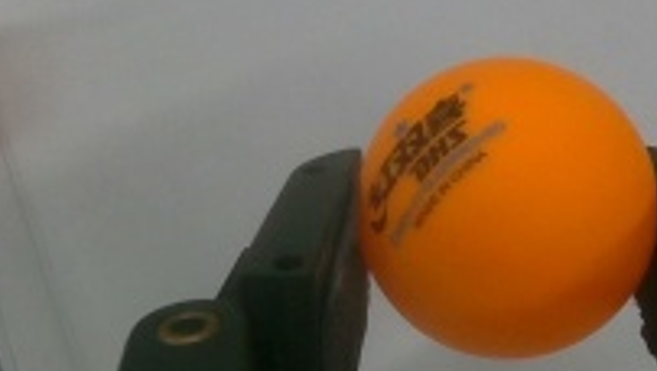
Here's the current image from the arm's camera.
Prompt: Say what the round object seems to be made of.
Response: It seems to be made of smooth, lightweight plastic.

Prompt: Figure out whether pixel (430, 229) or pixel (391, 343) is nearer the camera.
Response: pixel (430, 229)

Prompt: depth of pixel (50, 66)
Measure in mm.
Response: 215 mm

Prompt: Pixel (242, 63) is how far from the camera (mm)?
Response: 219 mm

Prompt: Checking: how far is the orange ping-pong ball @ (509, 213) from my camera right now (mm)?
Response: 74 mm

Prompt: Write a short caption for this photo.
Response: Ball held in a gripper

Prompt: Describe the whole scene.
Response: An orange ball with dark printed lettering and a logo is held between the dark jaws of a gripper. The left jaw is mostly visible, while only a sliver of the right one shows at the edge. Behind them is a plain, pale grey surface.

